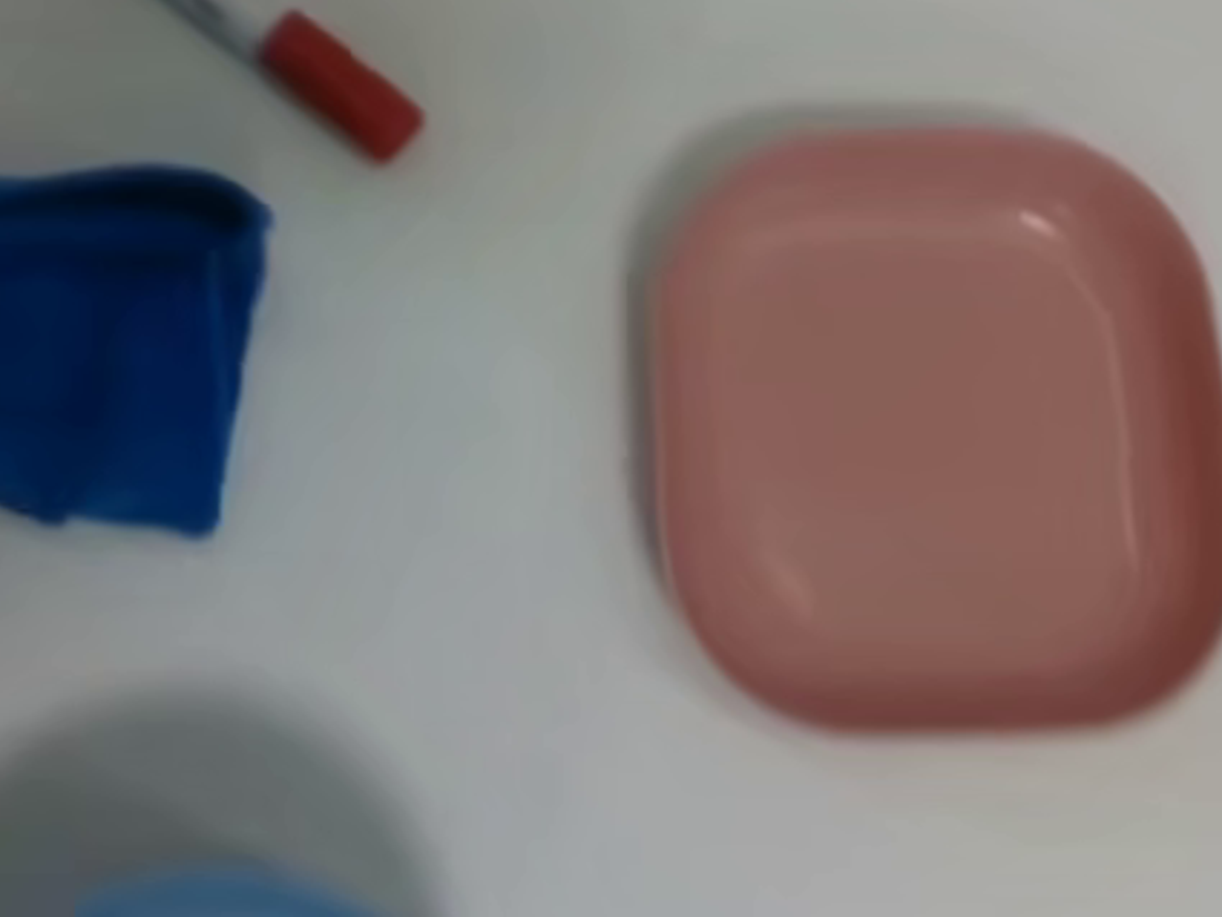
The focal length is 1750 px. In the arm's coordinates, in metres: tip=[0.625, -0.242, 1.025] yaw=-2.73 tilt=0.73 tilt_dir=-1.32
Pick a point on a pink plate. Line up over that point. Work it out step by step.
Pink plate: pixel (944, 415)
Going straight down, the gripper lands at: (424, 762)
Offset right in the picture ≈ 0.115 m
Offset up in the picture ≈ 0.075 m
Picture right, in the arm's axes = (cos(yaw), sin(yaw)) = (cos(-2.73), sin(-2.73)) = (-0.916, -0.400)
Picture up, in the arm's axes = (-sin(yaw), cos(yaw)) = (0.400, -0.916)
Move = offset right · picture right + offset up · picture up = 0.115 · (-0.916, -0.400) + 0.075 · (0.400, -0.916) = (-0.075, -0.115) m
Target = tip + move = (0.625, -0.242) + (-0.075, -0.115) = (0.550, -0.357) m
Distance to move = √((-0.075)² + (-0.115)²) = 0.137 m
Lined up before moving (within 0.02 m)? 0.137 ≥ 0.02, so no
